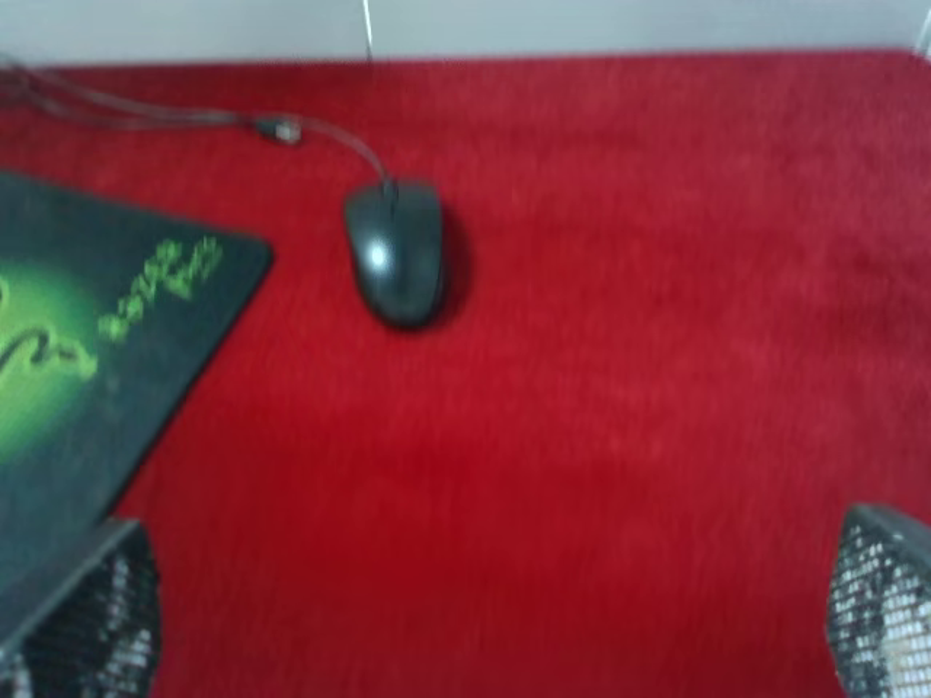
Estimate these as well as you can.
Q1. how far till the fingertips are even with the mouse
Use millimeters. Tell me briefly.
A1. Something like 391 millimetres.

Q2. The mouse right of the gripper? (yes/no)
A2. no

